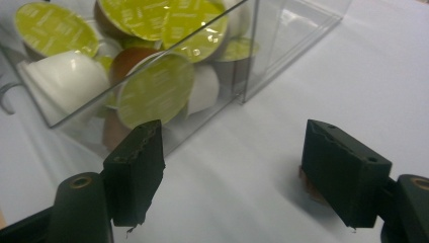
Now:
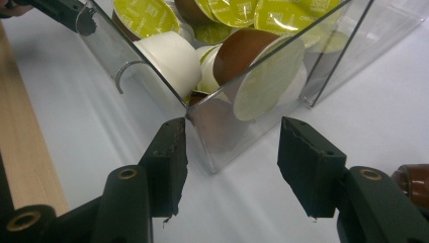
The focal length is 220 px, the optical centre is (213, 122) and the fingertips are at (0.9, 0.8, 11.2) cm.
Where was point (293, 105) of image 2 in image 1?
[219, 105]
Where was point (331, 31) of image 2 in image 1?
[234, 39]
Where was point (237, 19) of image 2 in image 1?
[152, 33]
